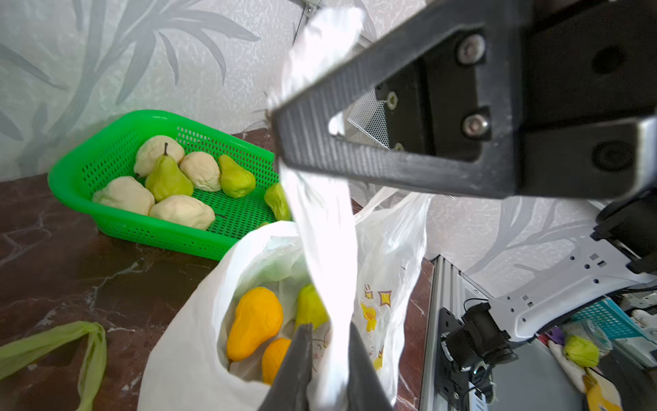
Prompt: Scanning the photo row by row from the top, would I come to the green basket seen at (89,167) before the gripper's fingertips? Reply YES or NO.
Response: YES

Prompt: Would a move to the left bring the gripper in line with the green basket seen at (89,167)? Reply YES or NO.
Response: YES

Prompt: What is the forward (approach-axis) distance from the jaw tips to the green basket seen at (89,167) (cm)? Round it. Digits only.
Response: 25

